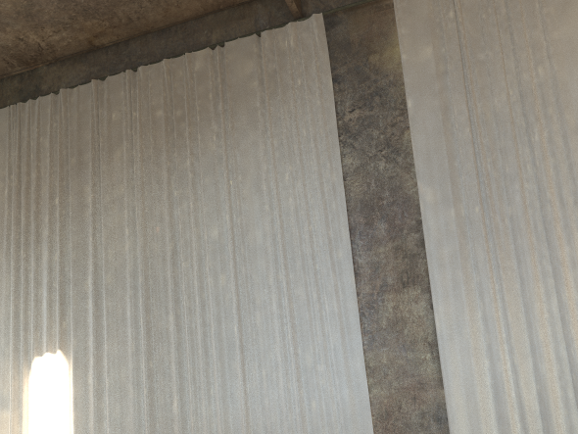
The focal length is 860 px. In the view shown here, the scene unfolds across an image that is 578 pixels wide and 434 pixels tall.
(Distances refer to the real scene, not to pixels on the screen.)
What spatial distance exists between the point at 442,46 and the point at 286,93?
2.15 metres

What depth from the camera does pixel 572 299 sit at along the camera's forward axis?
1012 centimetres

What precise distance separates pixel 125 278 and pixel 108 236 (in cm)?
73

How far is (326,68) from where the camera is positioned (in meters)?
12.3

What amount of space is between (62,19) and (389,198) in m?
5.70

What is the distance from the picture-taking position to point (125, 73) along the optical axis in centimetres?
1335

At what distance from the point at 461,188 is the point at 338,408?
3.15m

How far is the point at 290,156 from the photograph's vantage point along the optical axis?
39.1ft

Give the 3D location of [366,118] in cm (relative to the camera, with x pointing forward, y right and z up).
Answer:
(1198, 103, 131)

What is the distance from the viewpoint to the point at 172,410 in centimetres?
1109

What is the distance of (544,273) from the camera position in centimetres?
1035

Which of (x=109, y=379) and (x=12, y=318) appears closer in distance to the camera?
(x=109, y=379)

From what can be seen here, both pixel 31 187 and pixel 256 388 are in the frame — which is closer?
pixel 256 388

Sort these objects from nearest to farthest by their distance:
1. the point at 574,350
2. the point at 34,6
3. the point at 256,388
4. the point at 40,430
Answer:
the point at 574,350 → the point at 256,388 → the point at 40,430 → the point at 34,6

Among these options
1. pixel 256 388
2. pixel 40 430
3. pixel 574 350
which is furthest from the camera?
pixel 40 430

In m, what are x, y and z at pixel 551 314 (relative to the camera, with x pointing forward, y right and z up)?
(10.15, 3.02, -1.15)

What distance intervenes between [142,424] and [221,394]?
121 centimetres

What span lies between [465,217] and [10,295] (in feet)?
21.8

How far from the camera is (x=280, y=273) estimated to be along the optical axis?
1135 cm

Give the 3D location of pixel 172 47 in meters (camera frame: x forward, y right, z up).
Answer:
(13.44, -1.78, 2.56)

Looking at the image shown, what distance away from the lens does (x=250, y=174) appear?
472 inches

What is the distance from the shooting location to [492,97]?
1137 cm

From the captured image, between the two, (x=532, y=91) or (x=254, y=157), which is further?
(x=254, y=157)
